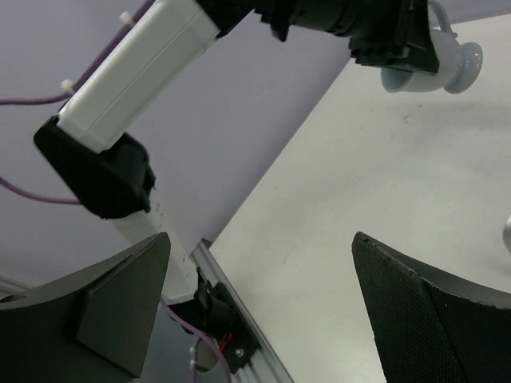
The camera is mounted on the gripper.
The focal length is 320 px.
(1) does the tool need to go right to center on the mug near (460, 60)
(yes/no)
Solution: yes
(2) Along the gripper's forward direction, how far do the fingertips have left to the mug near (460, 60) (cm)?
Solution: Around 29 centimeters to go.
